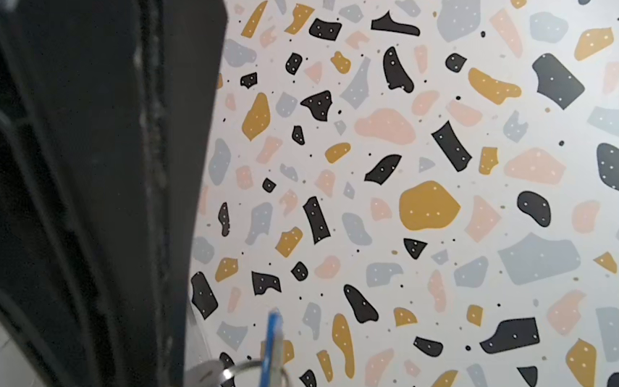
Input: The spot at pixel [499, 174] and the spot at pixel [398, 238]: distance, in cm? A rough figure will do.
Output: roughly 13 cm
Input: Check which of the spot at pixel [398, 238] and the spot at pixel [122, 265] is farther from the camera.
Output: I'd go with the spot at pixel [398, 238].
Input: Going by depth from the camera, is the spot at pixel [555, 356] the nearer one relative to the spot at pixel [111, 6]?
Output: nope
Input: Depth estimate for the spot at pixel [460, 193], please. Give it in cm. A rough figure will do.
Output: 57 cm from the camera.
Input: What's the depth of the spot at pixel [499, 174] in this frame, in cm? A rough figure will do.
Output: 56 cm from the camera.
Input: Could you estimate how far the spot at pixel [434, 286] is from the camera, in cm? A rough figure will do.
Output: It's roughly 58 cm from the lens.
